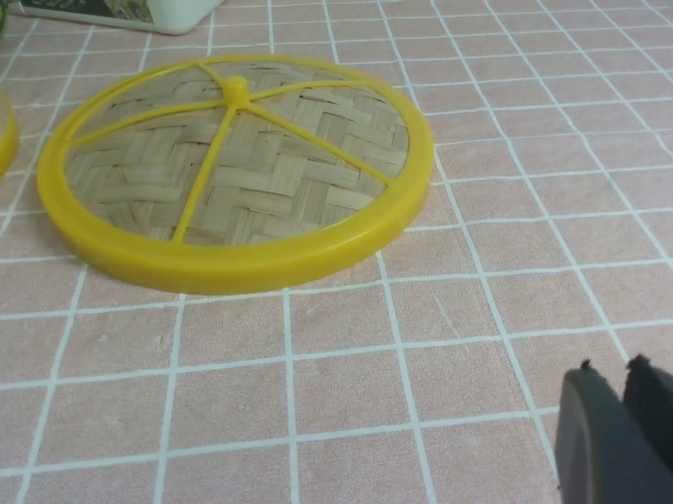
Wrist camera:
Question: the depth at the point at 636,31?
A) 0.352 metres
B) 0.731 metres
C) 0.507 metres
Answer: C) 0.507 metres

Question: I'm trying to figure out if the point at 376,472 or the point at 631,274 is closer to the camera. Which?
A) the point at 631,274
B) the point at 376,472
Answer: B) the point at 376,472

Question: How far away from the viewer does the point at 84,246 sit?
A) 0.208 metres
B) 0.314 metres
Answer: B) 0.314 metres

